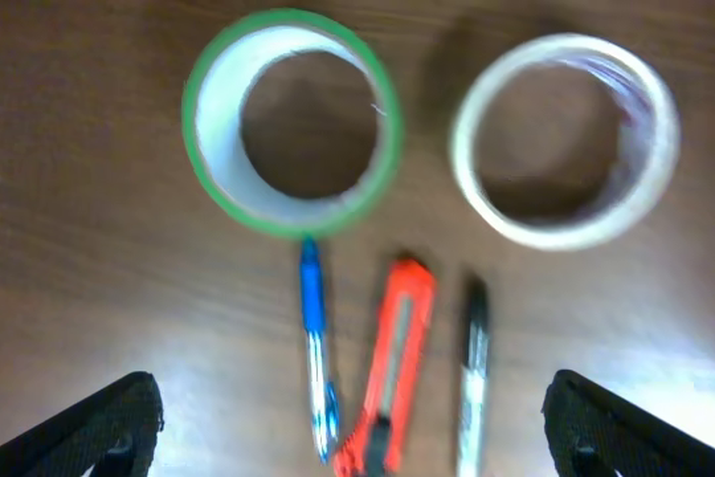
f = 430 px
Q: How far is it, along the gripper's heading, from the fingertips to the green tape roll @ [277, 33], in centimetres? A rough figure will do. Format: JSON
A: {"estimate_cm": 13}
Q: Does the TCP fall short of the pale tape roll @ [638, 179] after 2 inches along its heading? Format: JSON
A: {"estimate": true}
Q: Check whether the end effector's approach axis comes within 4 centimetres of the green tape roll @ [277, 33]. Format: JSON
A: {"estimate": false}
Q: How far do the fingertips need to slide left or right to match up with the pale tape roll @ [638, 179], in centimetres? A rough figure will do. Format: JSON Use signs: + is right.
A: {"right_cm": 13}
